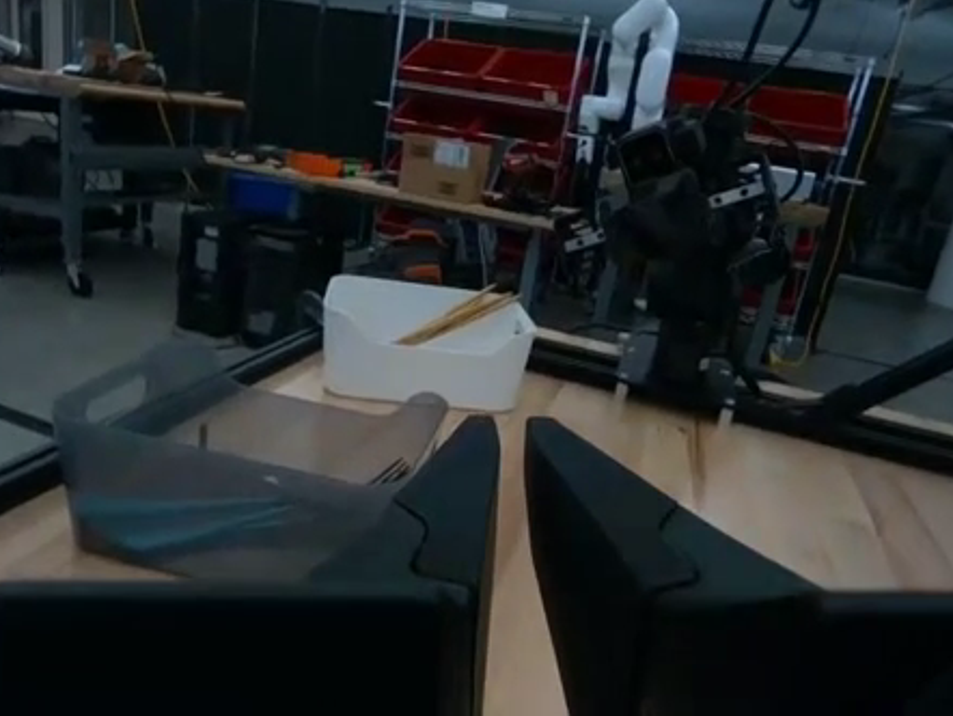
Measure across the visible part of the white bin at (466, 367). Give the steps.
Physical size ≈ 18.1 cm
Edge pixels: (324, 333), (526, 357)
Size in the image = √((526 − 324)² + (357 − 333)²) = 203 px
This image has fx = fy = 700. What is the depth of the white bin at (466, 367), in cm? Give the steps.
Distance from the camera = focal length × physical size ÷ size in the image = 700 × 18.1 ÷ 203 = 62.4 cm
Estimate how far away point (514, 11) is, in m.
4.316
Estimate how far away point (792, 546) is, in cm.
49.4
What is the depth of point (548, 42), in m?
4.265
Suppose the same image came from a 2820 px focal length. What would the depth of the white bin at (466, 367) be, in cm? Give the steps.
Distance from the camera = focal length × physical size ÷ size in the image = 2820 × 18.1 ÷ 203 = 251.4 cm
